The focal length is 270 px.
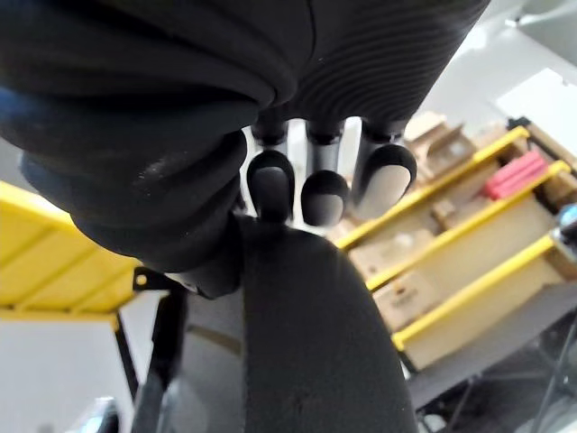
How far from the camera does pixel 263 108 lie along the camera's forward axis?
0.069 metres

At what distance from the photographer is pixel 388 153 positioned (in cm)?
10.2

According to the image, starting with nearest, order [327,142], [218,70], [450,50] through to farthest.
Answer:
[218,70] → [450,50] → [327,142]

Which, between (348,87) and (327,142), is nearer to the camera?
(348,87)

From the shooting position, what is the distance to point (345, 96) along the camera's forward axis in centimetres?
8.0

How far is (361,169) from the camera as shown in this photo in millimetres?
113

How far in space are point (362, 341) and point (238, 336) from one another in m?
0.041

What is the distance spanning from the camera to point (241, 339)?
0.275 ft

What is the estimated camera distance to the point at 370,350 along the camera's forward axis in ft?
0.258

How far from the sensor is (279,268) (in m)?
0.091

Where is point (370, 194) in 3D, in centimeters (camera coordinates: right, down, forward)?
(3.9, -1.5, 12.2)

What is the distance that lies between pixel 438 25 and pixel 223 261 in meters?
0.087

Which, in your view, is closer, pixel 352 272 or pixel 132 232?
pixel 132 232

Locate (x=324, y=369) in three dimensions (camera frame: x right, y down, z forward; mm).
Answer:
(11, 38, 74)

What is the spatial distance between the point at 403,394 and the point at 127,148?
0.088m

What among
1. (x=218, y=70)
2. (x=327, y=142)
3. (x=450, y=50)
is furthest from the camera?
(x=327, y=142)

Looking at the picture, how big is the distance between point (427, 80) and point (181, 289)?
0.585 feet

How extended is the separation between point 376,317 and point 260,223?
0.175ft

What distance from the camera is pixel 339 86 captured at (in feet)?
0.247

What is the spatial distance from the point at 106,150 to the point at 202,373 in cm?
16.1

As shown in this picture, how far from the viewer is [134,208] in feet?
0.186

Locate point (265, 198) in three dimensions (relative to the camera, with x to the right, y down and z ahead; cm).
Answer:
(-0.8, -1.3, 12.0)

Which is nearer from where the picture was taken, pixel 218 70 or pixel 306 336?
pixel 218 70
